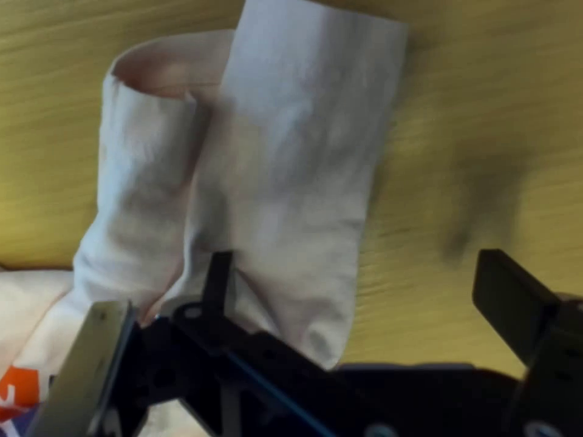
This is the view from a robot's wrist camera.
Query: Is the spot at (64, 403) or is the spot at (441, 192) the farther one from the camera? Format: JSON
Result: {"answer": "spot at (441, 192)"}
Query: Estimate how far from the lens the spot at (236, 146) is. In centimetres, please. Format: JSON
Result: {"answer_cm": 15.2}
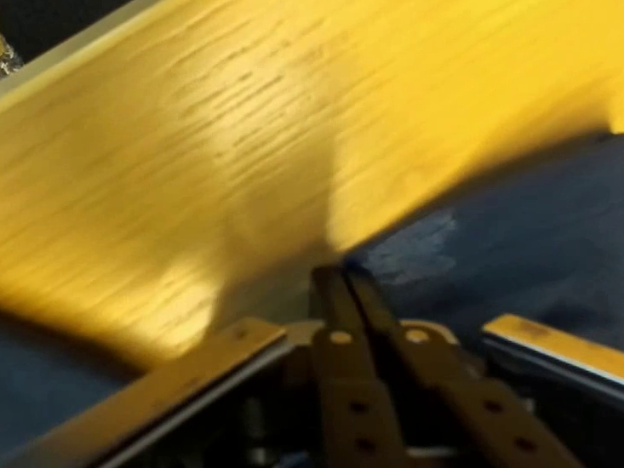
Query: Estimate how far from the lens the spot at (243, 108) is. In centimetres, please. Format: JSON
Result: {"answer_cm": 14.9}
